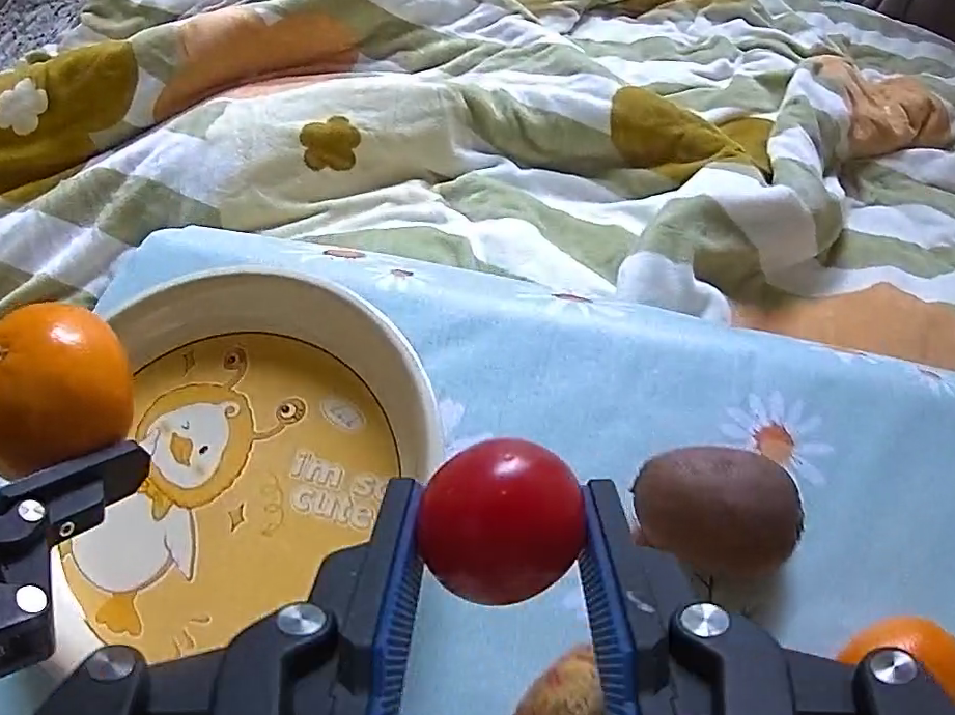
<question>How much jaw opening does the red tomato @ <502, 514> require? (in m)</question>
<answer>0.03</answer>
